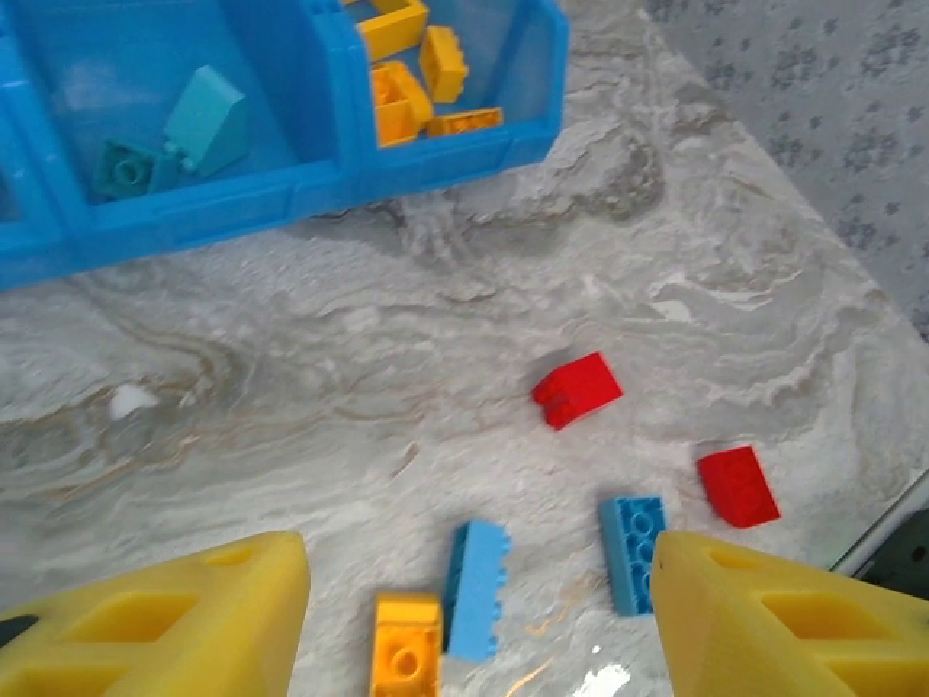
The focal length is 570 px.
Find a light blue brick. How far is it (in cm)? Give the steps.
Location: (630, 522)
Endpoints: (629, 498), (646, 613)
Size in pixels = √((646 − 629)² + (613 − 498)²) = 116 px
True size ≈ 6.1 cm
Depth = focal length × true size ÷ size in pixels = 570 × 6.1 ÷ 116 = 30.0 cm
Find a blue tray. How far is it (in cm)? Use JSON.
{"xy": [95, 71], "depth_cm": 37.3}
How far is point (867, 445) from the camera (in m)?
0.430
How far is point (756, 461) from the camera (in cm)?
36.3
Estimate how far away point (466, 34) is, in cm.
43.1
